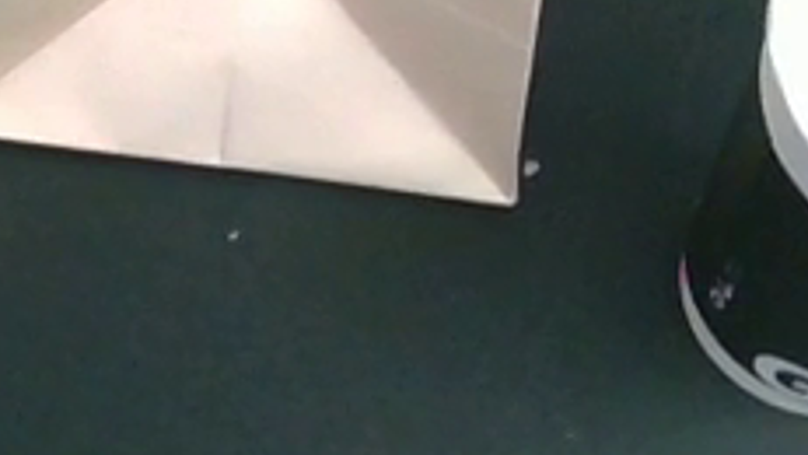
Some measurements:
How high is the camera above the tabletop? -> 12.6 inches
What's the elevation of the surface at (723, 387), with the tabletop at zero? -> 0.0 inches
